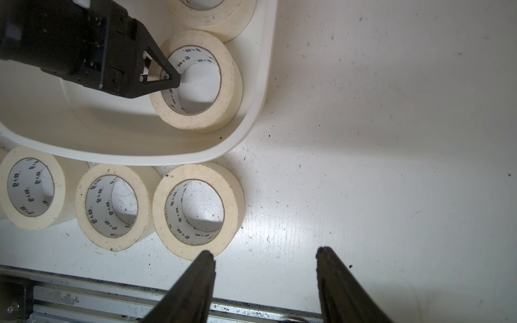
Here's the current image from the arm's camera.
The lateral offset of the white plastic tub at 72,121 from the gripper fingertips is 11.2in to the left.
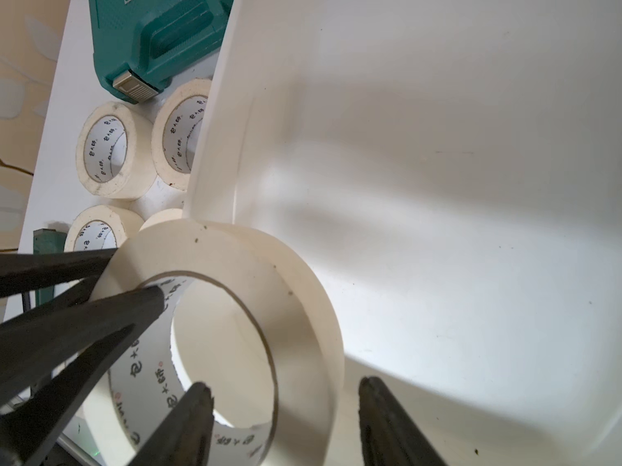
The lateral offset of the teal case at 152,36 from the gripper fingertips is 5.7in to the left.
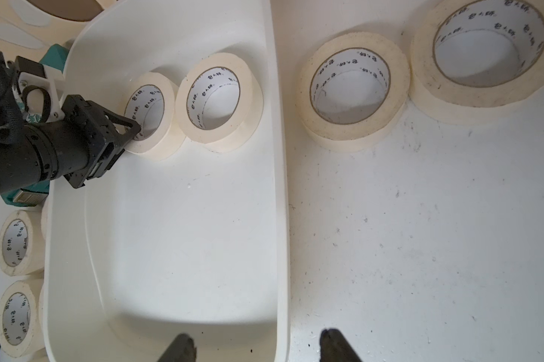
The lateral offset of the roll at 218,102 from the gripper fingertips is 1.9in to the left.
